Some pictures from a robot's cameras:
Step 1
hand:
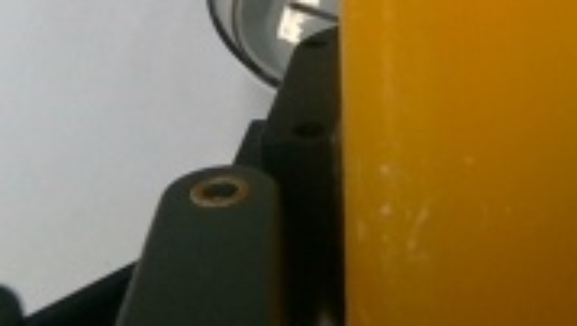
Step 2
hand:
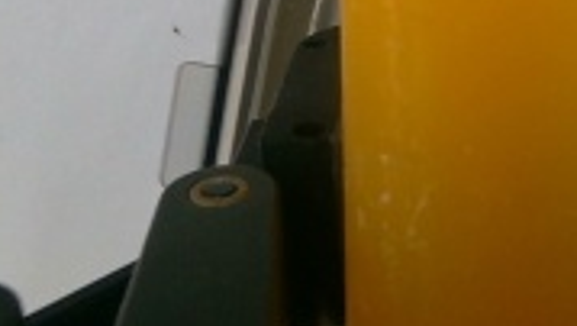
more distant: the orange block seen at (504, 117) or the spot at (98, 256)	the spot at (98, 256)
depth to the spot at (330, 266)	8.6 cm
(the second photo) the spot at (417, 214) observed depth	6.9 cm
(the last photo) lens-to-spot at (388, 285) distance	7.0 cm
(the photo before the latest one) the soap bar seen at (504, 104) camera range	6.7 cm
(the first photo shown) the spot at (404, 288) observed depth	6.9 cm
